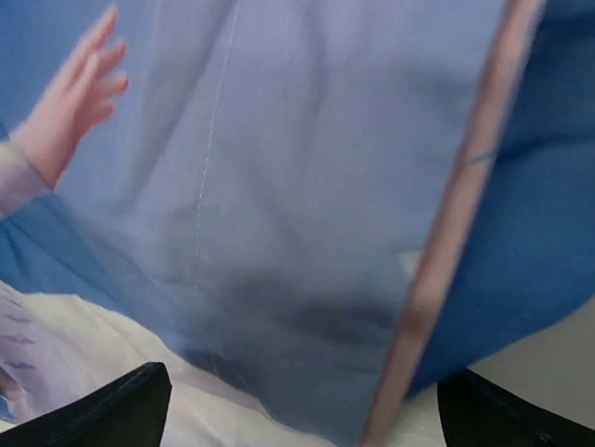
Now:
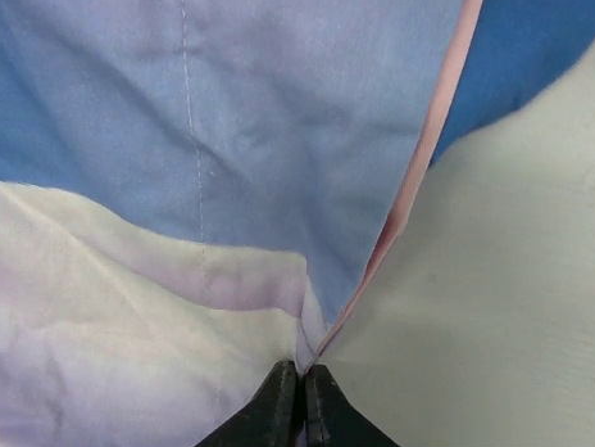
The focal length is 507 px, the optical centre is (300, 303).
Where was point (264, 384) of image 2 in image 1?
on the gripper
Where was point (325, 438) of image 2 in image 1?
on the gripper
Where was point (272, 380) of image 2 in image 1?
on the gripper
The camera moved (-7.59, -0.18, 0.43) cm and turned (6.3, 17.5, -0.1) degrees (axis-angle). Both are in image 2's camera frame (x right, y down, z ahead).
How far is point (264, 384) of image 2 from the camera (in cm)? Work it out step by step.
In image 1: it moves with the camera, so can't triangulate
Estimated depth: about 12.2 cm
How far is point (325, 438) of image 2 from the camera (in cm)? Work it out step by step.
In image 1: it moves with the camera, so can't triangulate
Estimated depth: about 8.8 cm
